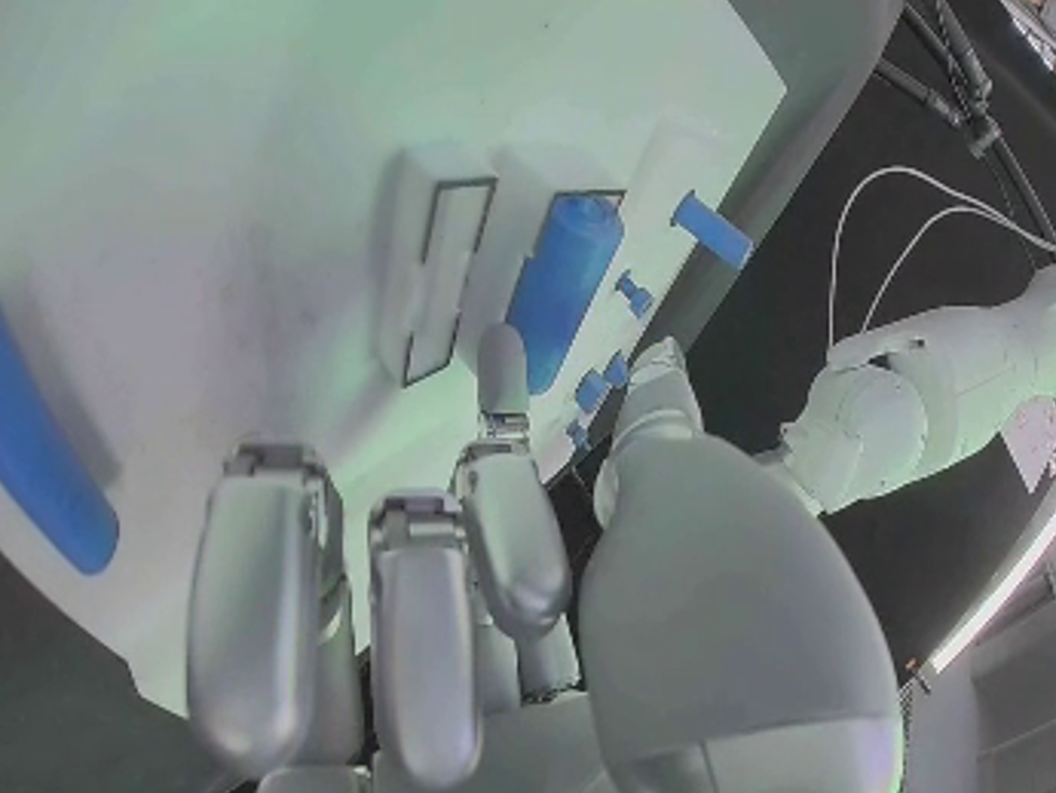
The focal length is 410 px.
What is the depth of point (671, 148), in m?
0.17
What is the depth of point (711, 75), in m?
0.15
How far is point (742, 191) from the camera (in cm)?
31.8
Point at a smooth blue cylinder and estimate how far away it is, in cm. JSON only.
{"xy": [583, 234], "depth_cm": 10.8}
